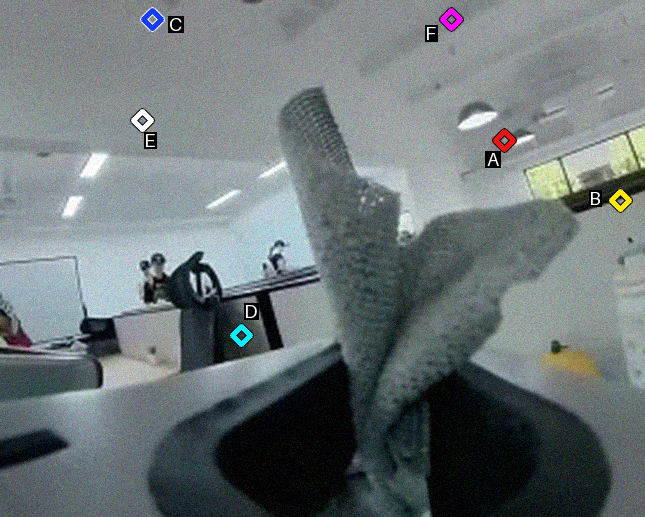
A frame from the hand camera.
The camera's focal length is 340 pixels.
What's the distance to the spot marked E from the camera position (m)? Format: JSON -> {"result_m": 2.46}
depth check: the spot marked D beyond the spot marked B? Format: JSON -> {"result": true}
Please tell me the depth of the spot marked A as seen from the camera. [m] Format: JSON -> {"result_m": 5.43}
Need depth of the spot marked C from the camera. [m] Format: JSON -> {"result_m": 2.43}
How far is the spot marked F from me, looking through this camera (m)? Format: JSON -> {"result_m": 3.29}
